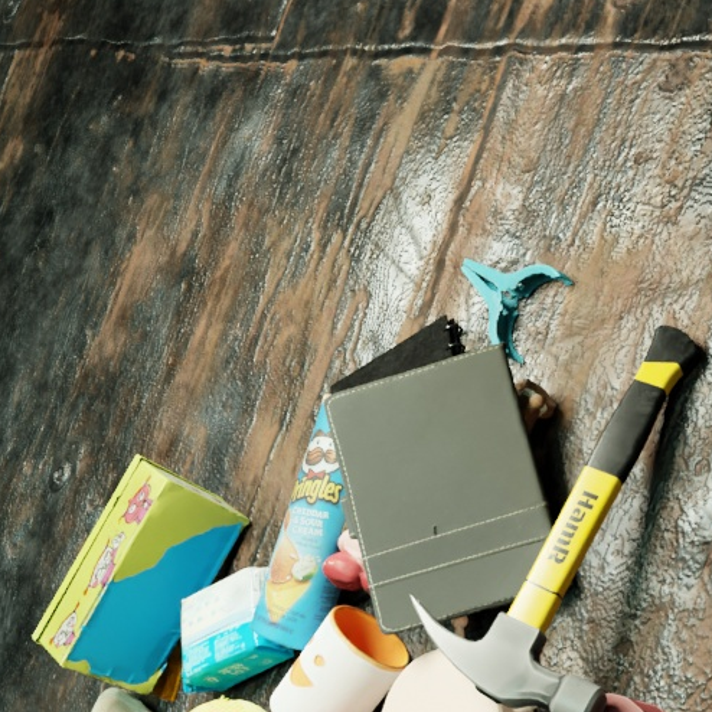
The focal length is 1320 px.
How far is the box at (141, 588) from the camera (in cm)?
136.0
